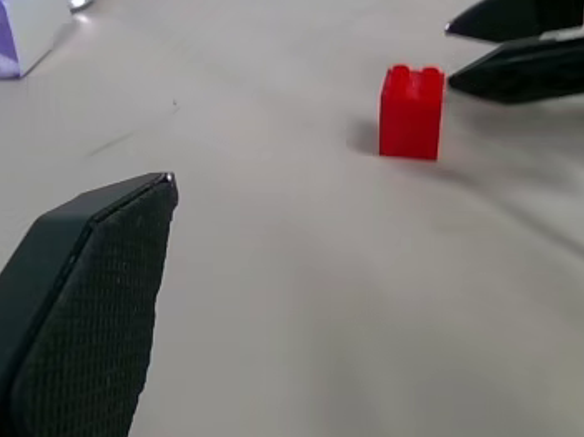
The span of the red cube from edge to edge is 0.031 m.
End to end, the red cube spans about 0.046 m.
